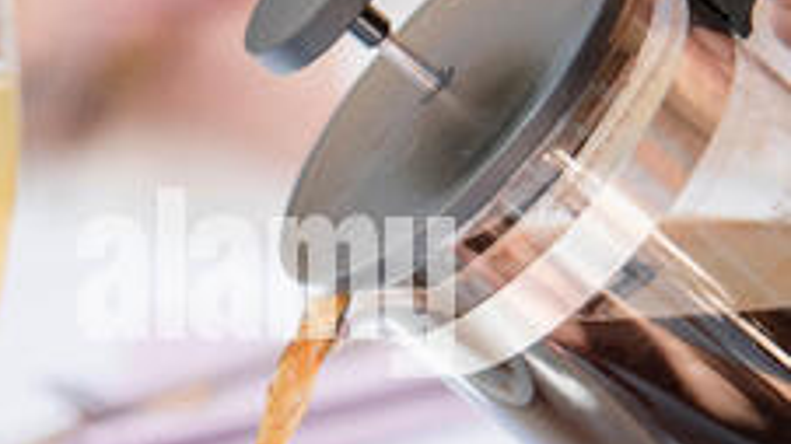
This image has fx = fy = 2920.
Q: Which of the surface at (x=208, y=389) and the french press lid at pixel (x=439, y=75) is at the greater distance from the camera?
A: The surface at (x=208, y=389).
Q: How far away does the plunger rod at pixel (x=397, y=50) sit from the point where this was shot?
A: 60.9 cm.
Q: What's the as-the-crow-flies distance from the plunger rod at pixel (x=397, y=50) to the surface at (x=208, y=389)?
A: 31.3 cm.
